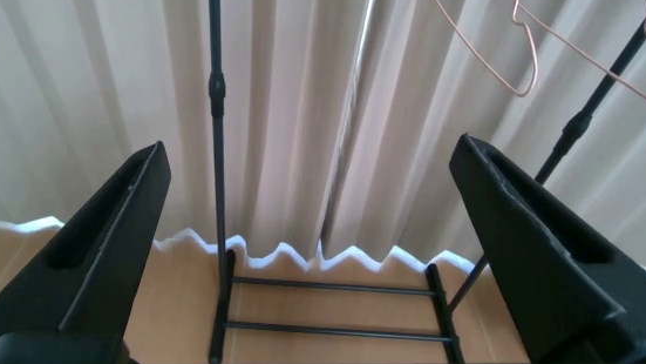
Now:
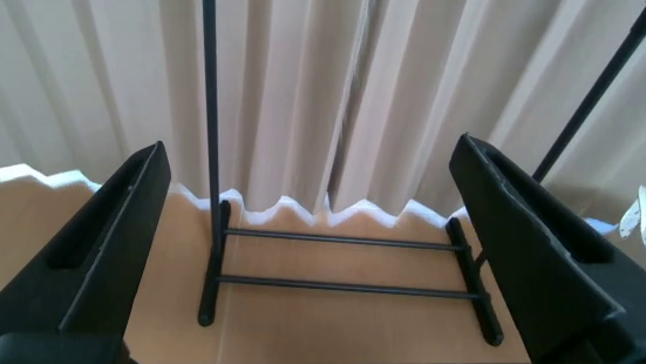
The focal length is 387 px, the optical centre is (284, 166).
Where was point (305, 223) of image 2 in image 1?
[300, 270]
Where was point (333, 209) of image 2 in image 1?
[325, 256]
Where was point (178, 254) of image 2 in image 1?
[190, 300]
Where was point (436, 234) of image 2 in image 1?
[416, 279]
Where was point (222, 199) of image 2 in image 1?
[228, 246]
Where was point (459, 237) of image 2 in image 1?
[435, 283]
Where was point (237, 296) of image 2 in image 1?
[241, 340]
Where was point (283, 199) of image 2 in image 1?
[281, 245]
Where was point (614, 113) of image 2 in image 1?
[566, 183]
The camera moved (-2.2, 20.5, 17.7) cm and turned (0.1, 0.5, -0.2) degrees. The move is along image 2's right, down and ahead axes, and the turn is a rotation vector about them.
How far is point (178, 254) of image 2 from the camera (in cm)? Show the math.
Match in image 1: (190, 300)
Lens distortion: small
With the camera's turn undone = (190, 300) rotated by (-0.1, -0.5, 0.2) degrees = (186, 301)
Parallax in y = 301 − 254 = 47 px
Pixels from centre = 301 − 166 = 135 px
Depth = (focal length × move down − pixels from centre × move ahead) ÷ parallax = (387 × 20.5 − 135 × 17.7) ÷ 47 = (7933.5 − 2389.5) ÷ 47 = 5544 ÷ 47 = 118.0 cm
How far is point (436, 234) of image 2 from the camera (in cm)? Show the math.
Match in image 1: (416, 279)
Lens distortion: small
With the camera's turn undone = (416, 279) rotated by (-0.1, -0.5, 0.2) degrees = (412, 280)
Parallax in y = 280 − 234 = 46 px
Pixels from centre = 280 − 166 = 114 px
Depth = (focal length × move down − pixels from centre × move ahead) ÷ parallax = (387 × 20.5 − 114 × 17.7) ÷ 46 = (7933.5 − 2017.8) ÷ 46 = 5915.7 ÷ 46 = 128.6 cm
